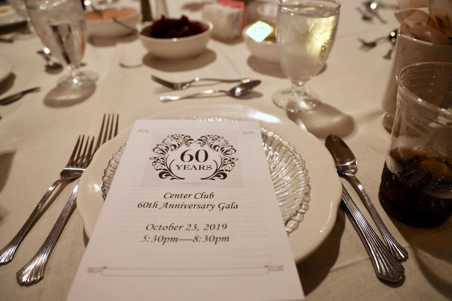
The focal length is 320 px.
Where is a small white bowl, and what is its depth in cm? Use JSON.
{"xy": [178, 44], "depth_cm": 57.0}
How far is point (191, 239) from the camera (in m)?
0.25
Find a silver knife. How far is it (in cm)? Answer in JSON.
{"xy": [372, 242], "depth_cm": 27.2}
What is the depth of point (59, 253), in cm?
27.1
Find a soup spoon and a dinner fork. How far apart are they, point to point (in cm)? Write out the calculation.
Soup spoon: at (230, 92), depth ≈ 49.9 cm
Dinner fork: at (53, 236), depth ≈ 27.9 cm
Offset across the image ≈ 22.7 cm
Depth offset = 49.9 − 27.9 = 22.0 cm
Straight-line distance = √(offset across the image² + depth offset²) = √(22.7² + 22.0²) = 31.6 cm
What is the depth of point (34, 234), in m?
0.29
